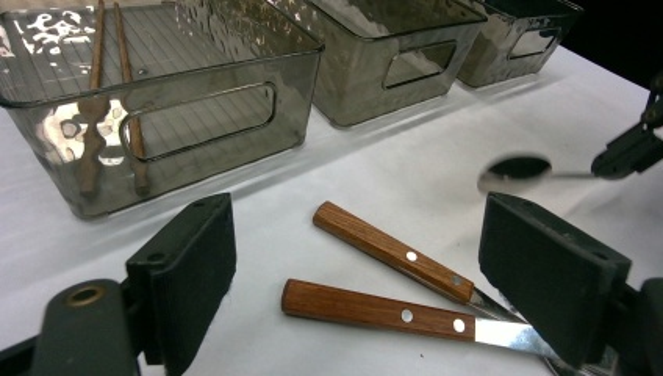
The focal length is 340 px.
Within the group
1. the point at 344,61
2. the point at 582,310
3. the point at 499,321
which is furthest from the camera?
the point at 344,61

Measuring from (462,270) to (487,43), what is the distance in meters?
0.241

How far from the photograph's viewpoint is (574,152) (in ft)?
1.061

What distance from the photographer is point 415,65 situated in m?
0.333

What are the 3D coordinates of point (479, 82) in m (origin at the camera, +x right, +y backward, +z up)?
(0.157, -0.358, 0.112)

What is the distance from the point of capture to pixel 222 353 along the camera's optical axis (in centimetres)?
15.3

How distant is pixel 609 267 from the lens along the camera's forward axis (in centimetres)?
6.3

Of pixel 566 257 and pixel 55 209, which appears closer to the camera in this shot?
pixel 566 257

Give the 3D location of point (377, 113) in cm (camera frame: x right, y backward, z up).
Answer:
(3.9, -29.0, 6.4)

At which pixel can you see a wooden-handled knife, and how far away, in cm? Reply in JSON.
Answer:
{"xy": [368, 309], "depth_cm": 16.9}

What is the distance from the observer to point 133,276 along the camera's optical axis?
0.208 feet

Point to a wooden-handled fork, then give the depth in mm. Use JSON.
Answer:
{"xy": [387, 251], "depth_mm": 193}

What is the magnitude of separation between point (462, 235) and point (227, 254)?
177 mm

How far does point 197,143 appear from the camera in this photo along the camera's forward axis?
0.634 ft

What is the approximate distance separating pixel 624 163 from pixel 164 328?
0.290m

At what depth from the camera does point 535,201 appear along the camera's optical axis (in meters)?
0.264

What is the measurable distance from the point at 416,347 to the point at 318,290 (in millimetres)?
58

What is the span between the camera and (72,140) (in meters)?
0.145

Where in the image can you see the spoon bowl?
[515, 168]

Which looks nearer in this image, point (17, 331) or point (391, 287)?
point (17, 331)
